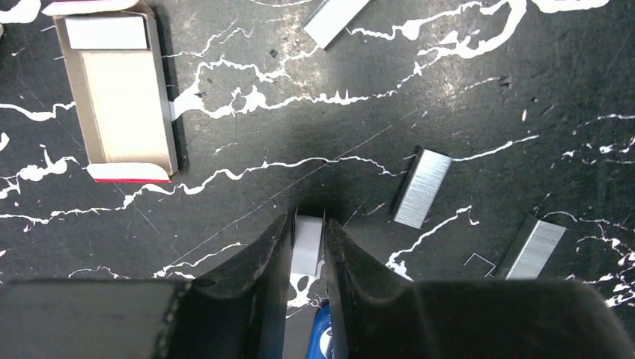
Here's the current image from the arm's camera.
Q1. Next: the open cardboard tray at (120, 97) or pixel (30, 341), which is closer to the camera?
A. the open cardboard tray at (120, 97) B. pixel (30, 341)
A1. B

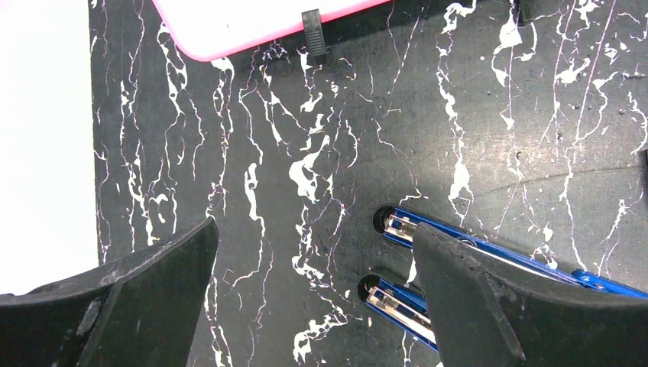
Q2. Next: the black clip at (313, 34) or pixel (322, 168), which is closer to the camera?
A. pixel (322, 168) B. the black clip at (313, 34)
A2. B

